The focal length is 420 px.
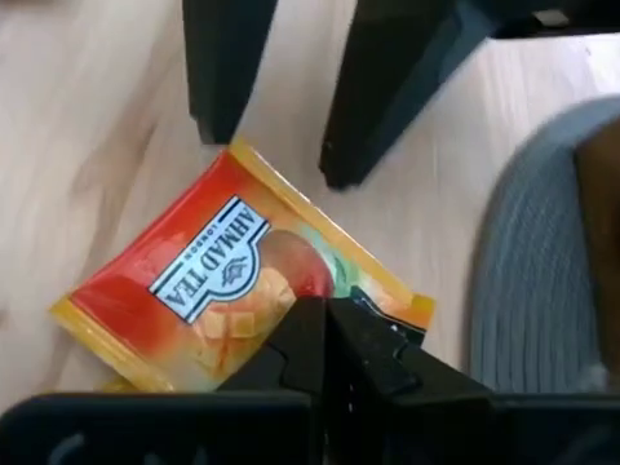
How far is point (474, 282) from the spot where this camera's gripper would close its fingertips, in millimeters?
48

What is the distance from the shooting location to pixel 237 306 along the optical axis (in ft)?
0.31

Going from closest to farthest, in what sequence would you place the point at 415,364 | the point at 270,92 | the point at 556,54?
the point at 415,364 → the point at 270,92 → the point at 556,54

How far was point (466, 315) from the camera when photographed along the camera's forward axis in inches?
4.75

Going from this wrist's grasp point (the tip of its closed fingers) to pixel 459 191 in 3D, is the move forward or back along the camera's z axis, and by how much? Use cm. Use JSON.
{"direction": "forward", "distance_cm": 2.8}

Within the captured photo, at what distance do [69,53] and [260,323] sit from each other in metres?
0.08

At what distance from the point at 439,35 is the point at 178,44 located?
7.0 centimetres

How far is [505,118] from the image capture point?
16.1cm

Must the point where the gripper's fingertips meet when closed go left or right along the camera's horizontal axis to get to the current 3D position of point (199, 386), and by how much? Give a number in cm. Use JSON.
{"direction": "left", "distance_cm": 2.6}

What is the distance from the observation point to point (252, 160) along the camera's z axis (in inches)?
4.27

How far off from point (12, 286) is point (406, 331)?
9.0 centimetres

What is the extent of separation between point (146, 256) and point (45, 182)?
0.092 feet

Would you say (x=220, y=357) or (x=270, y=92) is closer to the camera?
(x=220, y=357)

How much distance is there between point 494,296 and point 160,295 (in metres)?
0.09

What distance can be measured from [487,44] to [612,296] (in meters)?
0.11

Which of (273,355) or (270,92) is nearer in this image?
(273,355)

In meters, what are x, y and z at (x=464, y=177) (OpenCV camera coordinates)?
(0.050, -0.018, 0.141)

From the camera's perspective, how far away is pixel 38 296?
0.260ft

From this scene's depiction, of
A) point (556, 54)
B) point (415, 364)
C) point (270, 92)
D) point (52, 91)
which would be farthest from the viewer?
point (556, 54)

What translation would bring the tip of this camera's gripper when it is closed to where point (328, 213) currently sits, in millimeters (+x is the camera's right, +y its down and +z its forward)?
(2, -24, 5)

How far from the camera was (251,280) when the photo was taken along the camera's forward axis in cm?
9.7

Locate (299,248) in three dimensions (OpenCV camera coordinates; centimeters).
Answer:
(-0.3, 0.4, 10.5)

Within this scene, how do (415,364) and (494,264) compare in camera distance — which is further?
(494,264)

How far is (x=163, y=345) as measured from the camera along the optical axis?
0.08 m

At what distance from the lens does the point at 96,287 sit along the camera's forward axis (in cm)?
8.2

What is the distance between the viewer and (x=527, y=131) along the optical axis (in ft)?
0.53

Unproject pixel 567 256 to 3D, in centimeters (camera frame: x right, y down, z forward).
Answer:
(8.5, 0.8, 14.4)
